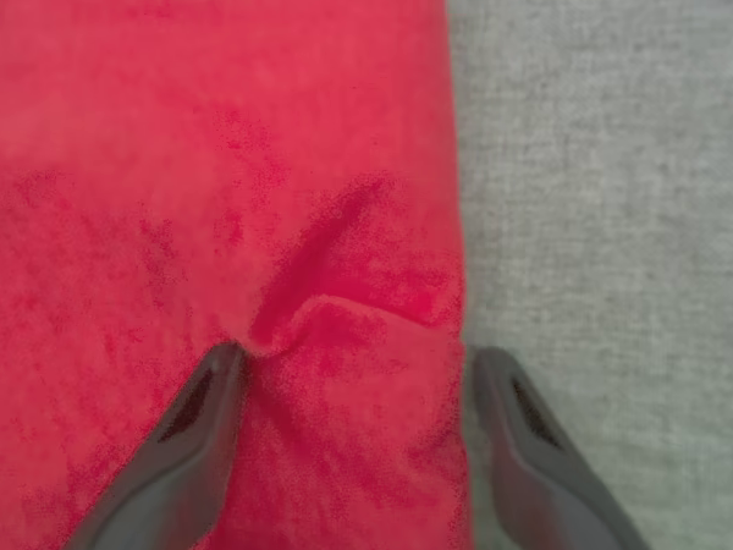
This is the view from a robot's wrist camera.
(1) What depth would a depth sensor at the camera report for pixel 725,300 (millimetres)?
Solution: 91
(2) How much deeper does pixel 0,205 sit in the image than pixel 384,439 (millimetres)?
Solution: 29
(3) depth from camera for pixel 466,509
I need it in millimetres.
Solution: 90
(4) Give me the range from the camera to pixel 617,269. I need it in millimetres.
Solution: 96
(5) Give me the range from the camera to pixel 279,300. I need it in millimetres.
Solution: 105
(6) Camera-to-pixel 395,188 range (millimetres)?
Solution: 104
